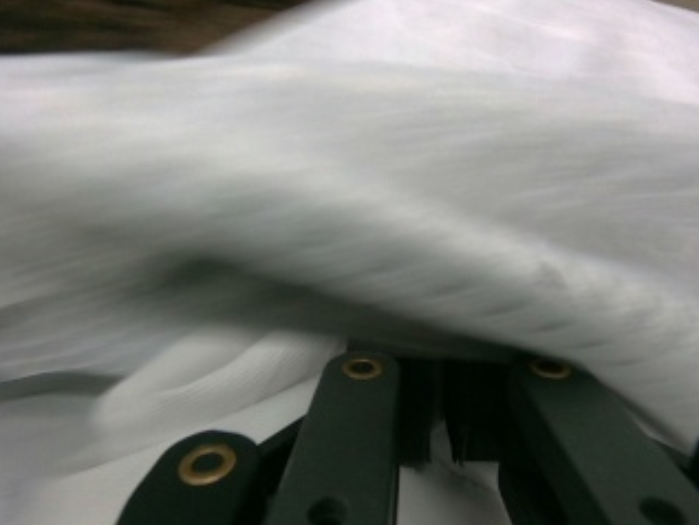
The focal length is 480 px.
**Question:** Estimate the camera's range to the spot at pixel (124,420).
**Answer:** Roughly 12.4 centimeters.

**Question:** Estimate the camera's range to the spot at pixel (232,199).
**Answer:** Roughly 8.7 centimeters.

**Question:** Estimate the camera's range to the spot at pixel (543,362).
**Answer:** Roughly 8.0 centimeters.

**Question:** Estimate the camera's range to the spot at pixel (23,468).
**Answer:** Roughly 12.9 centimeters.

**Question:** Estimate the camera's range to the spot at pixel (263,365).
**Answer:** Roughly 11.3 centimeters.

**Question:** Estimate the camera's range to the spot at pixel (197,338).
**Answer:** Roughly 11.8 centimeters.

